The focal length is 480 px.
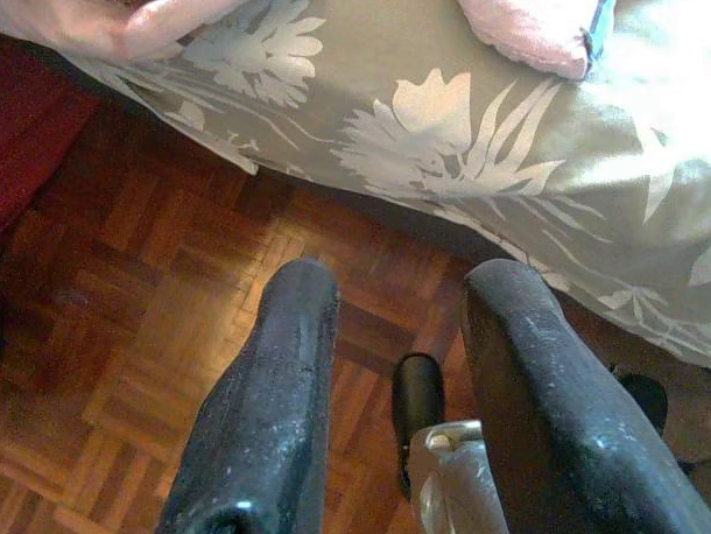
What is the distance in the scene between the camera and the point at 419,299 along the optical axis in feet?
2.266

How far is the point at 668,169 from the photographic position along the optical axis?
0.258 meters

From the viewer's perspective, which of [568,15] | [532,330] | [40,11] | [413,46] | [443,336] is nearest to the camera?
[532,330]

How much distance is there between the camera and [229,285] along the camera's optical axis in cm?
72.1

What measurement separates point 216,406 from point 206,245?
0.700 metres

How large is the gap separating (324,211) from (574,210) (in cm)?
45.4

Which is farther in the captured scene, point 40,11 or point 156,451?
point 156,451

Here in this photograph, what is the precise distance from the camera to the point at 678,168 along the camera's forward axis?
0.840ft

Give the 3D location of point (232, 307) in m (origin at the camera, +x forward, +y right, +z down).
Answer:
(0.717, -0.188, 0.062)

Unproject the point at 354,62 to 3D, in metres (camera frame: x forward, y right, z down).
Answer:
(0.282, -0.001, -0.124)

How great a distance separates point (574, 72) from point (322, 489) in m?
0.251

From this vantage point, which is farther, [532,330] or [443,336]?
[443,336]

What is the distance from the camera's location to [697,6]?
0.804 ft

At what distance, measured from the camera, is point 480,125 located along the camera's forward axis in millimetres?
276

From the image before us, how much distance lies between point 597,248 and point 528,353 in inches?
12.14

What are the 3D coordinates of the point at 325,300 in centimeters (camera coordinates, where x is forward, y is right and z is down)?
(8.9, -0.6, 0.6)

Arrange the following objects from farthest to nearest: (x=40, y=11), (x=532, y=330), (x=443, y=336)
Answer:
1. (x=443, y=336)
2. (x=40, y=11)
3. (x=532, y=330)

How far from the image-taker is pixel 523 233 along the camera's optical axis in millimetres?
371

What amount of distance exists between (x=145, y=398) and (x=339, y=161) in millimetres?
544

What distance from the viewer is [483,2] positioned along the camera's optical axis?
0.234m

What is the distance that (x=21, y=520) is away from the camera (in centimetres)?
72.5

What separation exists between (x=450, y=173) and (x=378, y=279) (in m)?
0.394

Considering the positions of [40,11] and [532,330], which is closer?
[532,330]
